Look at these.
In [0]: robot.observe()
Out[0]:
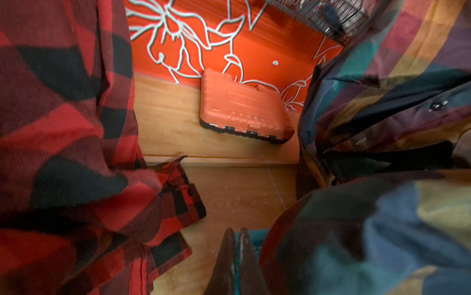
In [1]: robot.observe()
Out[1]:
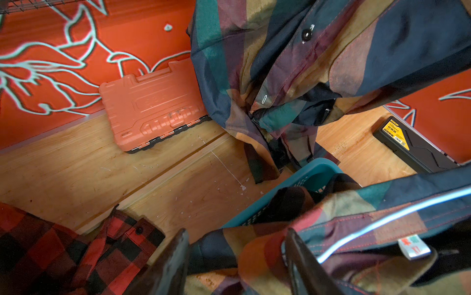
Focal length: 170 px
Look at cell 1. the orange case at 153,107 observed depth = 398 mm.
